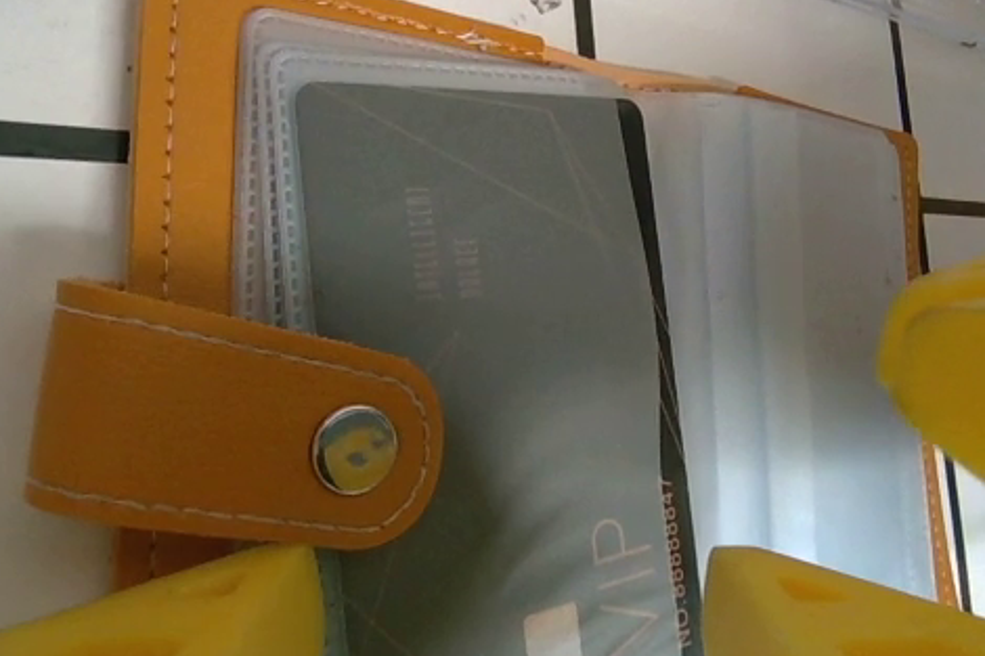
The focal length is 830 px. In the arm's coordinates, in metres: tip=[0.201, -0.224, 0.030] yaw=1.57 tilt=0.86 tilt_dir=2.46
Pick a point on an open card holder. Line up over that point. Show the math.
Open card holder: pixel (170, 193)
Going straight down, the gripper lands at: (463, 570)
Offset right in the image ≈ -0.036 m
Offset up in the image ≈ 0.043 m
Image right, in the arm's axes = (cos(yaw), sin(yaw)) = (cos(1.57), sin(1.57)) = (0.001, 1.000)
Image up, in the arm's axes = (-sin(yaw), cos(yaw)) = (-1.000, 0.001)
Move = offset right × image right + offset up × image up = -0.036 × (0.001, 1.000) + 0.043 × (-1.000, 0.001) = (-0.043, -0.036) m
Target = tip + move = (0.201, -0.224) + (-0.043, -0.036) = (0.158, -0.260) m
Distance to move = √((-0.043)² + (-0.036)²) = 0.056 m
Already lined up (within 0.02 m)? 0.056 ≥ 0.02, so no
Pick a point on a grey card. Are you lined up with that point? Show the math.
Grey card: pixel (464, 363)
Going straight down, the gripper lands at: (463, 570)
Offset right in the image ≈ 0.000 m
Offset up in the image ≈ 0.025 m
Image right, in the arm's axes = (cos(yaw), sin(yaw)) = (cos(1.57), sin(1.57)) = (0.001, 1.000)
Image up, in the arm's axes = (-sin(yaw), cos(yaw)) = (-1.000, 0.001)
Move = offset right × image right + offset up × image up = 0.000 × (0.001, 1.000) + 0.025 × (-1.000, 0.001) = (-0.025, 0.000) m
Target = tip + move = (0.201, -0.224) + (-0.025, 0.000) = (0.176, -0.224) m
Distance to move = √((-0.025)² + 0.000²) = 0.025 m
Lined up (within 0.02 m)? 0.025 ≥ 0.02, so no
